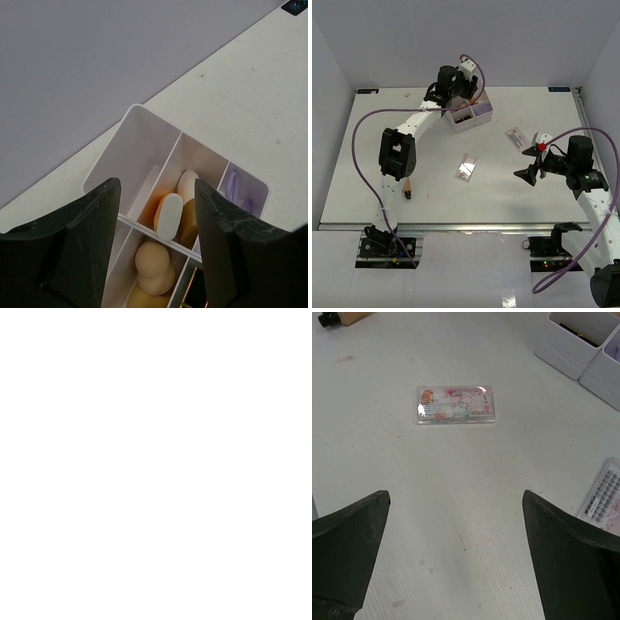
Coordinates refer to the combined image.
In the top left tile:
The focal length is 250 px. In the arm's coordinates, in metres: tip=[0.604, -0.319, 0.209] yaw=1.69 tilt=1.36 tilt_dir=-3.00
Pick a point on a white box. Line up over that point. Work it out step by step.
White box: pixel (141, 138)
Where the gripper would land: (163, 203)
Error right in the image ≈ -0.029 m
Error up in the image ≈ 0.081 m
Image right, in the arm's axes = (cos(yaw), sin(yaw)) = (cos(1.69), sin(1.69)) = (-0.119, 0.993)
Image up, in the arm's axes = (-sin(yaw), cos(yaw)) = (-0.993, -0.119)
Move = error right × image right + error up × image up = -0.029 × (-0.119, 0.993) + 0.081 × (-0.993, -0.119) = (-0.077, -0.038) m
Target = tip + move = (0.604, -0.319) + (-0.077, -0.038) = (0.527, -0.357) m
Distance to move = √((-0.077)² + (-0.038)²) = 0.086 m
Lined up already (within 0.02 m)? 0.086 ≥ 0.02, so no
